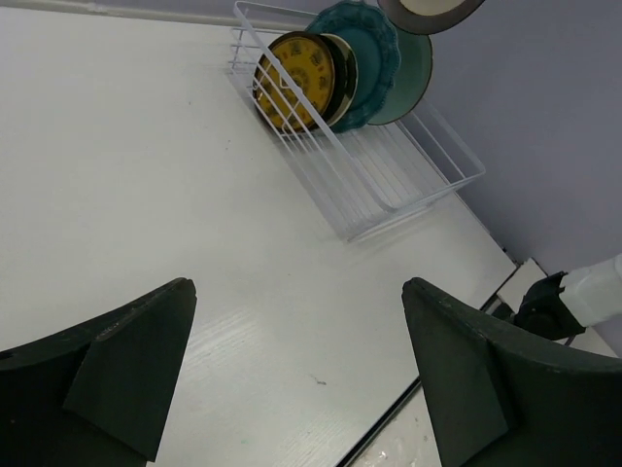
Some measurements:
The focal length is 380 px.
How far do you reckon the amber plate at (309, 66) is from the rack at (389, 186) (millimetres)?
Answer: 253
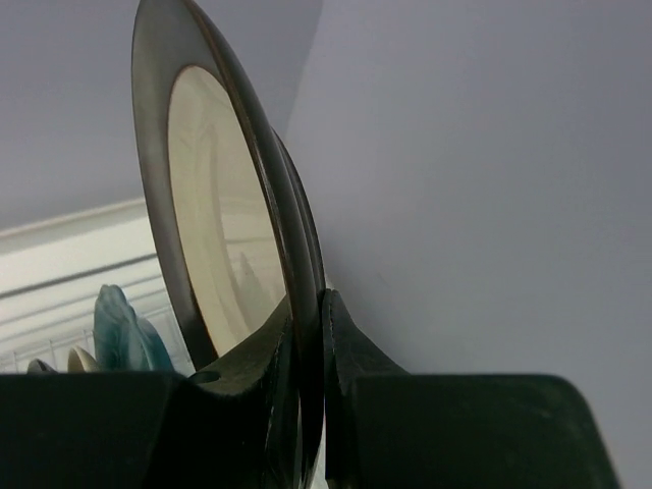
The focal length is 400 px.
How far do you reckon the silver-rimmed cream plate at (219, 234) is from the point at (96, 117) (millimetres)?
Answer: 308
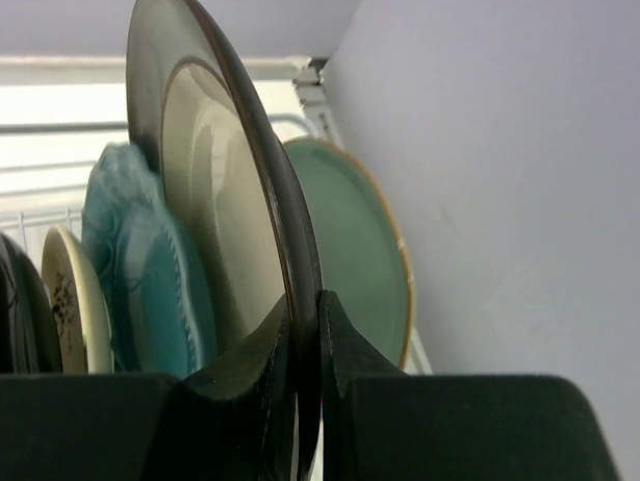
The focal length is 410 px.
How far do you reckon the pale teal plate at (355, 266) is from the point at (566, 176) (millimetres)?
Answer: 185
